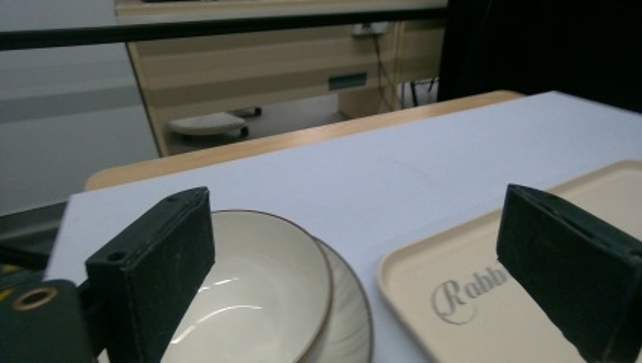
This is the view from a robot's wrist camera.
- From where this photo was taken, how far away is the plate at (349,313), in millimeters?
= 196
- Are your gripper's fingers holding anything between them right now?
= No, nothing.
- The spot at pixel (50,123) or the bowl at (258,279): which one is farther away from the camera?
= spot at pixel (50,123)
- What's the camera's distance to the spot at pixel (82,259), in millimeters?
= 264
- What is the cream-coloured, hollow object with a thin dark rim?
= A bowl.
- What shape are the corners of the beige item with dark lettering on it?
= Its corners are rounded.
